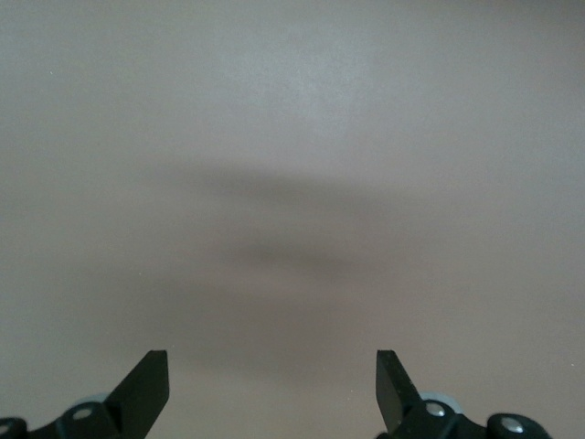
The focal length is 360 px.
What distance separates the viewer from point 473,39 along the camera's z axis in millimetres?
424

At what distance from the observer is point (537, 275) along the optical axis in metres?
0.501

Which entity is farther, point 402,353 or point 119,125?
point 402,353

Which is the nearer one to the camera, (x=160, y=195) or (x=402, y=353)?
(x=160, y=195)

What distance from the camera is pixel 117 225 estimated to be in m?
0.495

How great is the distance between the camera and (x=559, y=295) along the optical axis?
1.668ft

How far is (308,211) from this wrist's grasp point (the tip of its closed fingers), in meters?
0.330

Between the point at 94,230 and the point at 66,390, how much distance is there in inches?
11.23

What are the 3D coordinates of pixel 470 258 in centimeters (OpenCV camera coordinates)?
(24.6, 4.9, 49.6)

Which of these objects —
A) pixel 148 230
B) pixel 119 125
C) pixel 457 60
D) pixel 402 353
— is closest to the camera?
pixel 457 60

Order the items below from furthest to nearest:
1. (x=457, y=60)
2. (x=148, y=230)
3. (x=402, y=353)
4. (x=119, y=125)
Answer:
1. (x=402, y=353)
2. (x=148, y=230)
3. (x=119, y=125)
4. (x=457, y=60)

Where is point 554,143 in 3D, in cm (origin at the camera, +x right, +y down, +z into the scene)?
(33.4, -10.4, 45.3)

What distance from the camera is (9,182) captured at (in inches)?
19.02

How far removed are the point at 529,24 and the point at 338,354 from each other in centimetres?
50.1

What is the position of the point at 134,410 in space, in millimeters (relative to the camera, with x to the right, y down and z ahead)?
(-55, 64, 121)

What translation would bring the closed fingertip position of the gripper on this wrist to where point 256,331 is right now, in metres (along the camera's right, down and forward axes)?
(-0.048, 0.100, 0.369)

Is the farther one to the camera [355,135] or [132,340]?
[132,340]

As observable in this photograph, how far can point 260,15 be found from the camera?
0.423 m

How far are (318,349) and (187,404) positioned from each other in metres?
0.235

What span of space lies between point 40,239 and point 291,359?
0.407 m

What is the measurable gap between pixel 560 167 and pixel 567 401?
375 mm

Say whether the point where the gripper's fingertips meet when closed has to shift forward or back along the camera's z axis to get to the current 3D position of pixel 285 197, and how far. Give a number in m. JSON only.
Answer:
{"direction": "forward", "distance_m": 0.315}

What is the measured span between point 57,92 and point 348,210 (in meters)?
0.409

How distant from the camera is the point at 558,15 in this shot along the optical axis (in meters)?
0.415

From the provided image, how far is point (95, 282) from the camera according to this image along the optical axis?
519mm

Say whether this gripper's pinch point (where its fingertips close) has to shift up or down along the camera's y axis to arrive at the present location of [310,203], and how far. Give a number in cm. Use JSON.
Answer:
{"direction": "up", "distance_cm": 8.9}

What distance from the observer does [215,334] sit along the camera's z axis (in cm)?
53.6
